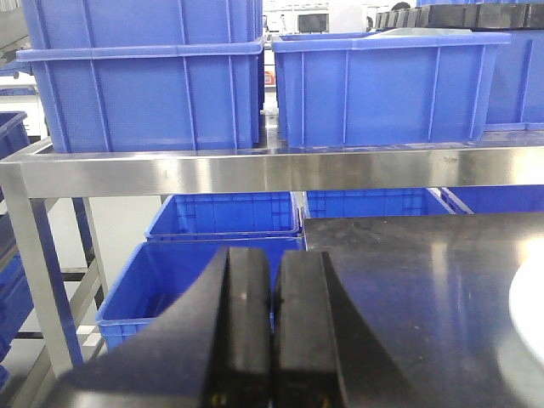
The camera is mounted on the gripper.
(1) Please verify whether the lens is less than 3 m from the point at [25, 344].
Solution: Yes
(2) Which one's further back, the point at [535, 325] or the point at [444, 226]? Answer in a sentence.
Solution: Between the point at [444, 226] and the point at [535, 325], the one that lies farther from the camera is the point at [444, 226].
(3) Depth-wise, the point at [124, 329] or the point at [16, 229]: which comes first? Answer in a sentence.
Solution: Of the point at [124, 329] and the point at [16, 229], the lower depth value goes to the point at [16, 229].
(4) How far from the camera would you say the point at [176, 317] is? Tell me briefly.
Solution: The point at [176, 317] is at a depth of 0.083 m.
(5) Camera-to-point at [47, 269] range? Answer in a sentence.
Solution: The distance between the lens and the point at [47, 269] is 0.687 m.
